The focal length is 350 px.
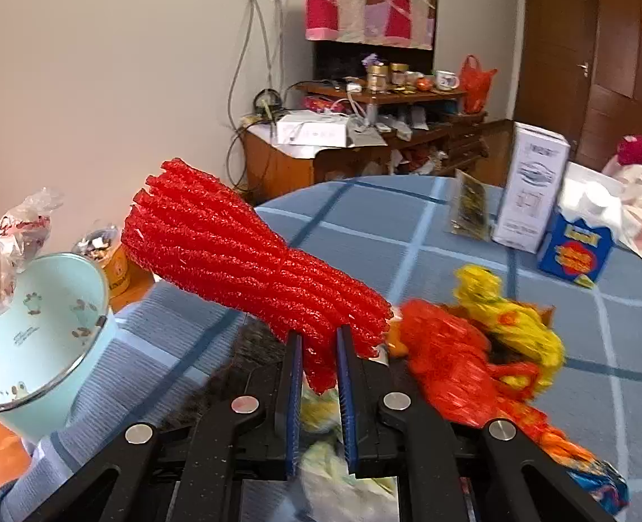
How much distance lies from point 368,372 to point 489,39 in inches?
137.21

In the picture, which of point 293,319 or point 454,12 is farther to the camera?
point 454,12

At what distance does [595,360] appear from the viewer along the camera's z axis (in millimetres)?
212

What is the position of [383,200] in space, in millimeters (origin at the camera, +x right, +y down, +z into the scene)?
(75, -72, 404)

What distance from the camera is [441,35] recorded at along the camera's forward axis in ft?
6.633

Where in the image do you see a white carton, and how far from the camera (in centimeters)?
(531, 186), 29.7 centimeters

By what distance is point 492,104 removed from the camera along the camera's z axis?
9.817ft

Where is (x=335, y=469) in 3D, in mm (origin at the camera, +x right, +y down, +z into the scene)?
(7, 103, 149)

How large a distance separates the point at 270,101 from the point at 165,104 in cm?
47.7

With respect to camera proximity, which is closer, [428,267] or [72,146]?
[428,267]

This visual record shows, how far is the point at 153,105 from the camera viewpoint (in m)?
1.130

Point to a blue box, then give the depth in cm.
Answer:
[576, 248], 27.8 cm

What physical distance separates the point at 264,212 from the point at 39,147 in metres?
1.143

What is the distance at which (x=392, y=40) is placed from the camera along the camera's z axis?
1.472m

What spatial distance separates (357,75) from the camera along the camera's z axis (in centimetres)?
148.7

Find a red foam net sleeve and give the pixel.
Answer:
(251, 264)

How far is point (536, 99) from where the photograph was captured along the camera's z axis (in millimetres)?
2955

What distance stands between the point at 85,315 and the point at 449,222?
18.45 inches

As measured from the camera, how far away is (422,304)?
0.632 ft

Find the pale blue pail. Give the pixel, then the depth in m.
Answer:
[32,332], 0.333 m

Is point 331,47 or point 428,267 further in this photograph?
point 331,47
